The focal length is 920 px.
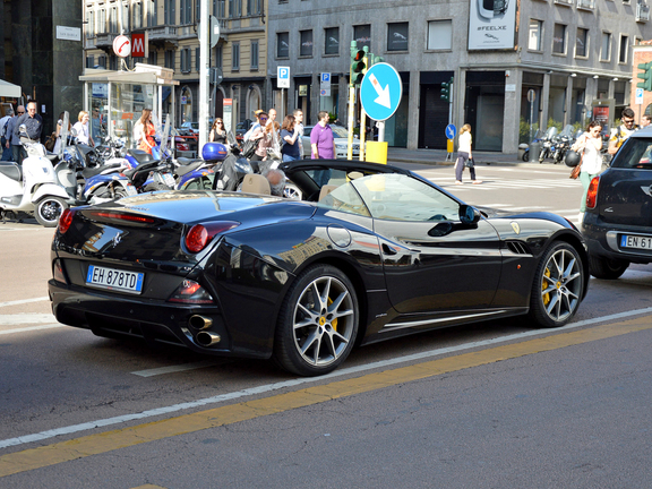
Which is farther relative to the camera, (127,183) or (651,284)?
(127,183)

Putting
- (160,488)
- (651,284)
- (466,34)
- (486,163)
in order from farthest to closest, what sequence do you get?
(466,34), (486,163), (651,284), (160,488)

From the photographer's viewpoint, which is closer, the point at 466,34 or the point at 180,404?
the point at 180,404

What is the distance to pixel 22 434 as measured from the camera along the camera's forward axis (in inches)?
164

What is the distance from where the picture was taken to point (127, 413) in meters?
4.52

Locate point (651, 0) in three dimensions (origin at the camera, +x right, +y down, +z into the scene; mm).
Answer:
(20112, -15075, 56470)

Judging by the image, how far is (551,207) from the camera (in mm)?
18301

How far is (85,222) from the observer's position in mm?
5388

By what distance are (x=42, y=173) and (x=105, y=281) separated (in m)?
8.95

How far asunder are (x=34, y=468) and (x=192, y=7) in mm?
62472

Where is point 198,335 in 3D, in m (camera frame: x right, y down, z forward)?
(-0.67, 0.48, 4.86)

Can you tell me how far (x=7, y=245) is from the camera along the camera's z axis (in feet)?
37.6

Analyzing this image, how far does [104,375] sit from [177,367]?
44 cm

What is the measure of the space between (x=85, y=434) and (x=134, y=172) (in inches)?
399

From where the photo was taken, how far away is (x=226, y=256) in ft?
16.0

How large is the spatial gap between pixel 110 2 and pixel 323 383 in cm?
7456

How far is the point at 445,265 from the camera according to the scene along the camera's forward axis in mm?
5863

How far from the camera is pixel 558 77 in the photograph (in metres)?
47.9

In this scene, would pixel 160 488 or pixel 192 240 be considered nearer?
pixel 160 488

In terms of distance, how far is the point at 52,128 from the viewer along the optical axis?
2868 cm

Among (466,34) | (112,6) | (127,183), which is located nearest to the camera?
(127,183)

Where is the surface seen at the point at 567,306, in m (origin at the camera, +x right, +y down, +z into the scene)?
(1.85, 0.47, 6.99)

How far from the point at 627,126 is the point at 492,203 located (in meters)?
3.58
